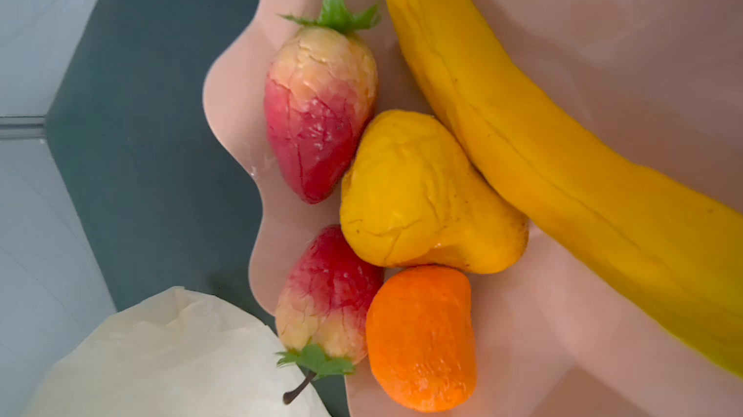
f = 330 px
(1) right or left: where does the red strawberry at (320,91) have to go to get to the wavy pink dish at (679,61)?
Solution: right
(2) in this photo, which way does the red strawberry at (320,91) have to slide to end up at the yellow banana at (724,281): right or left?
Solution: right
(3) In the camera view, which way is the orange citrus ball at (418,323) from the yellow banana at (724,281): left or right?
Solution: left
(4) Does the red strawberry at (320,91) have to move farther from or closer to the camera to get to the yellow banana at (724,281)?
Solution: closer
